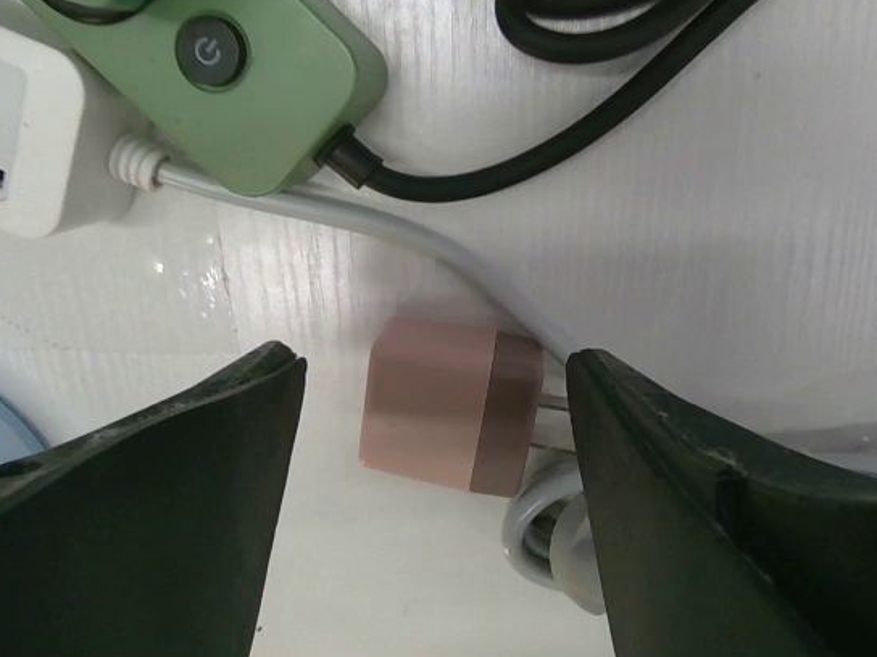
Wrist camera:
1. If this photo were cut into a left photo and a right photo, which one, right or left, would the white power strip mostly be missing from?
right
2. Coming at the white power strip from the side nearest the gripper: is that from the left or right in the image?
right
